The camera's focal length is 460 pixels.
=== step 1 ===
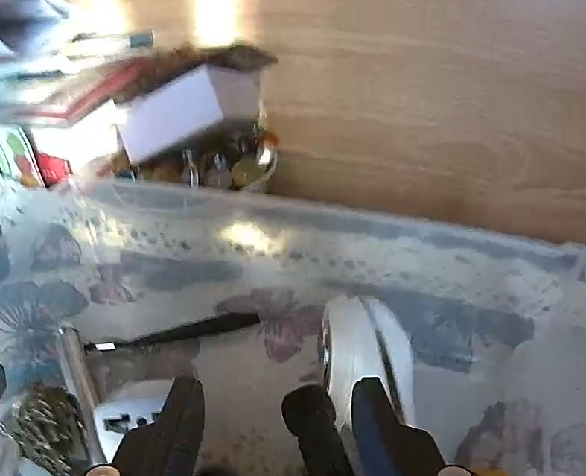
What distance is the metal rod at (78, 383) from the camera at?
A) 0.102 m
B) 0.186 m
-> B
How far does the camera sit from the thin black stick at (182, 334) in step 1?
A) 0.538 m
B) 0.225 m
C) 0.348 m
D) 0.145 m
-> B
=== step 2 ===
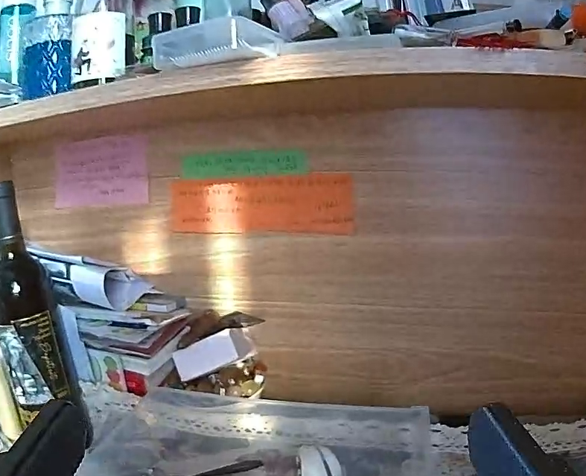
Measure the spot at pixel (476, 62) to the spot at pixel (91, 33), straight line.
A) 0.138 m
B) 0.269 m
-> B
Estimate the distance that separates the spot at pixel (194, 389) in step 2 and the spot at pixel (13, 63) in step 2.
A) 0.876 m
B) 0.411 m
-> B
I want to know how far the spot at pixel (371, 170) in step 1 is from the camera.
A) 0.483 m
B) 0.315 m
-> B
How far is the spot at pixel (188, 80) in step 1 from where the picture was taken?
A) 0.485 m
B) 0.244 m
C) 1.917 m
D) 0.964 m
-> B
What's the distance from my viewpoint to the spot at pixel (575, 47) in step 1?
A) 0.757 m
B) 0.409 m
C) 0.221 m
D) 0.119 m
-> C
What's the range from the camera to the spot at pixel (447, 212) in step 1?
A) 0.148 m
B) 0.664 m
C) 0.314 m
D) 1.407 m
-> C
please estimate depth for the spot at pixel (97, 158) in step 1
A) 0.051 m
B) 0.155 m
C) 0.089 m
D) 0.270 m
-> D
